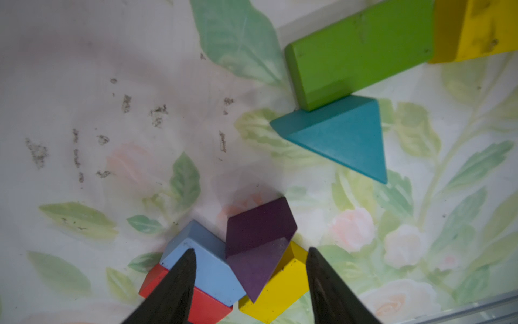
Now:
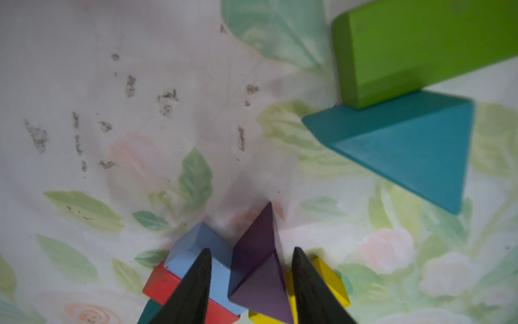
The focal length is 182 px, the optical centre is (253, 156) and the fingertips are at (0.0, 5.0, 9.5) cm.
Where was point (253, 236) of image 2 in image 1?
[239, 226]
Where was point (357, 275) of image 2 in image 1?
[332, 256]
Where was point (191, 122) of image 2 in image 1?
[179, 131]
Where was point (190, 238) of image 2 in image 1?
[183, 236]
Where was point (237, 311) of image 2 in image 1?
[229, 302]
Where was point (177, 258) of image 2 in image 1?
[169, 256]
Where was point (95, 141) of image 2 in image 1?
[92, 153]
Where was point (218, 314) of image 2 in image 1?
[211, 307]
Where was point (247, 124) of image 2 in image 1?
[226, 129]
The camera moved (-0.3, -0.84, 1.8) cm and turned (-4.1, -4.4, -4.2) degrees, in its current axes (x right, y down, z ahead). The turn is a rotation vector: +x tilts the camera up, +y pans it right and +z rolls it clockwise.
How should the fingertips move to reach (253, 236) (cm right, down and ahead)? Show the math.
Match in image 1: (239, 226)
Lens distortion: small
Without the rotation = (239, 226) rotated by (4.1, 4.4, 4.2) degrees = (249, 211)
Parallax in y = 211 − 236 = -25 px
Pixels from centre = 211 − 156 = 55 px
Depth = (focal length × move down − pixels from centre × move ahead) / parallax = (182 × (-0.84) − 55 × 1.8) / (-25) = (-152.88 − 99) / (-25) = -251.88 / (-25) = 10.1 cm
Right of the camera ≈ 0.0 cm
Down from the camera ≈ 4.2 cm
From the fingertips = (right, down, depth) − fingertips = (0.0, 4.2, 10.1) − (0.0, 5.0, 9.5) = (0.0, -0.8, 0.6) cm
Would closing now pinch that exact spot? maybe
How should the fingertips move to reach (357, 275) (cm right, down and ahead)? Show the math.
Match in image 1: (332, 256)
Lens distortion: small
Without the rotation = (332, 256) rotated by (4.1, 4.4, 4.2) degrees = (339, 249)
Parallax in y = 249 − 275 = -26 px
Pixels from centre = 249 − 156 = 93 px
Depth = (focal length × move down − pixels from centre × move ahead) / parallax = (182 × (-0.84) − 93 × 1.8) / (-26) = (-152.88 − 167.4) / (-26) = -320.28 / (-26) = 12.3 cm
Right of the camera ≈ 7.1 cm
Down from the camera ≈ 7.6 cm
From the fingertips = (right, down, depth) − fingertips = (7.1, 7.6, 12.3) − (0.0, 5.0, 9.5) = (7.1, 2.6, 2.8) cm
Would closing now pinch that exact spot? no
